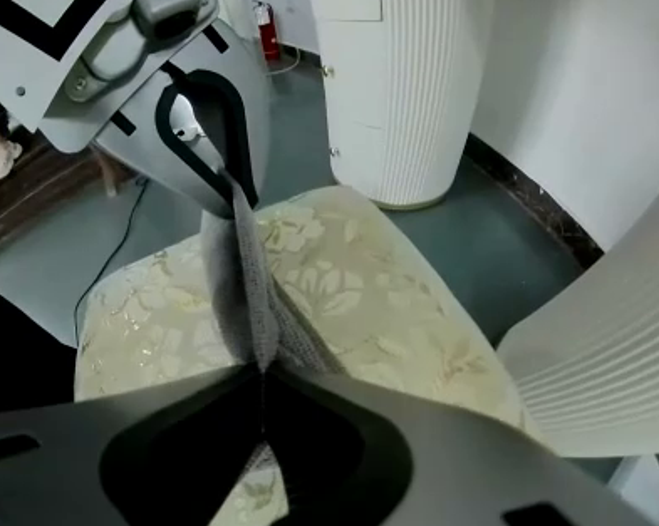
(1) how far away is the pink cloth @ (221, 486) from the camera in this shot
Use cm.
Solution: No pink cloth in view, so I can't say.
